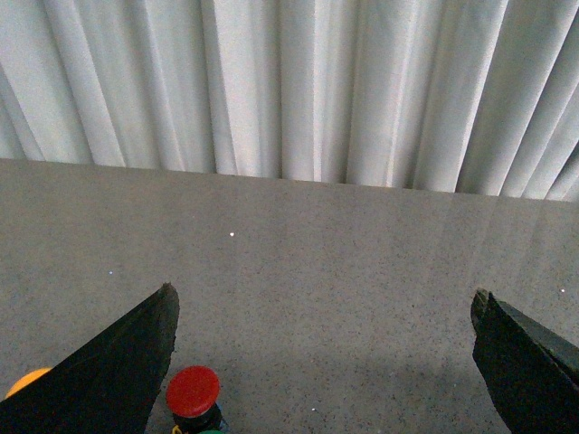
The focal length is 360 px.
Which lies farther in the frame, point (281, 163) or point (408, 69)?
point (281, 163)

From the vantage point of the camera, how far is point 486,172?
0.659m

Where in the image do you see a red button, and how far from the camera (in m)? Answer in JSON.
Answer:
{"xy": [192, 391], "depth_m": 0.259}

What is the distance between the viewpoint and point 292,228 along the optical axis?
574 mm

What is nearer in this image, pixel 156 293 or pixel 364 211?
pixel 156 293

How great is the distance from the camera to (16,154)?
79.0 cm

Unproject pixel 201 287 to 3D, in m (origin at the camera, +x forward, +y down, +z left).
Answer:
(0.451, 0.082, 0.110)

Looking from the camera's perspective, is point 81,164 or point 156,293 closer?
point 156,293

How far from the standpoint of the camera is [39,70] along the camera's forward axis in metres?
0.668

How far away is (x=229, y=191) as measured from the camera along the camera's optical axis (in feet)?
2.260

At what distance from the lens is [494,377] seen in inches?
3.52

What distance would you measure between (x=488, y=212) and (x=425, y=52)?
0.290 meters

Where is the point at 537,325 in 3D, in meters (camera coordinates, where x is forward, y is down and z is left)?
(0.083, 0.024, -0.058)

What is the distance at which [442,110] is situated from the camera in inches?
23.85

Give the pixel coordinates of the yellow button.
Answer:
[26, 381]

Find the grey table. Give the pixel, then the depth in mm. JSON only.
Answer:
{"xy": [326, 235], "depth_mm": 556}

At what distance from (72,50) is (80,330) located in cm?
49.8

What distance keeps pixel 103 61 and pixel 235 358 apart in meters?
0.578

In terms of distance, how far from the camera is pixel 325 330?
393mm

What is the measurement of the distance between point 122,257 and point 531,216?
0.662 m
